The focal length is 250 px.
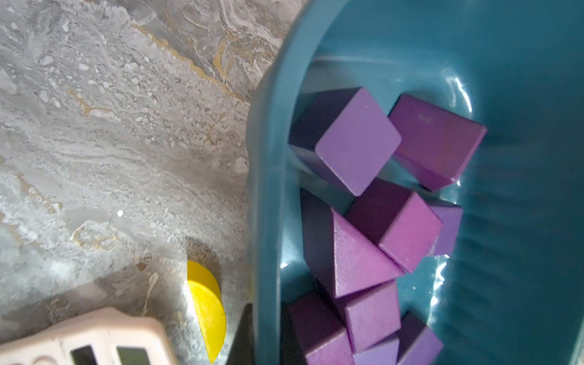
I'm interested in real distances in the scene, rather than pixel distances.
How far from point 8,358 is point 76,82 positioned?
0.423 feet

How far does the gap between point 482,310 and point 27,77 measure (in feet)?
0.930

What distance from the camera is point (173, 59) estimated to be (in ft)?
0.455

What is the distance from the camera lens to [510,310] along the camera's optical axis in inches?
6.29

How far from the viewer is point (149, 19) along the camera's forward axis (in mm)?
131

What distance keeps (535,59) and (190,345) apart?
0.781 feet

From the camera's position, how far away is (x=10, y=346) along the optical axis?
0.113m

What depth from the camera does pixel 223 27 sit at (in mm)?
147

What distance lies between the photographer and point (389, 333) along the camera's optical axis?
13.6 centimetres

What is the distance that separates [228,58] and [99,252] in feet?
0.429

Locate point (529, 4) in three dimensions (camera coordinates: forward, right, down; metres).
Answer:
(0.096, 0.084, -0.060)

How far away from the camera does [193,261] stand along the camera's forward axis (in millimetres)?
161

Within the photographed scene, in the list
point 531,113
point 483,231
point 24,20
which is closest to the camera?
point 24,20

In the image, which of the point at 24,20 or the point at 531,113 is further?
the point at 531,113

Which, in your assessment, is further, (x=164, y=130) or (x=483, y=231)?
(x=483, y=231)

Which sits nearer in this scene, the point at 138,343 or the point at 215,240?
the point at 138,343

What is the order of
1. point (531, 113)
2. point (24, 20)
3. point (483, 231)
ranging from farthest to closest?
point (483, 231) → point (531, 113) → point (24, 20)

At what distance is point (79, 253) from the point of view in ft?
0.440

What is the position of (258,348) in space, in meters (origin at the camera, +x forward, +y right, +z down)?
(0.066, -0.009, 0.039)

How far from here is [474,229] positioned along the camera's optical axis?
171mm

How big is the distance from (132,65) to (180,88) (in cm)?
2.7

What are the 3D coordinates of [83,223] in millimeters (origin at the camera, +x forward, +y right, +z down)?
(133, -116, 21)

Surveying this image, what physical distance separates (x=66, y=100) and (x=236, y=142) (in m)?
0.092
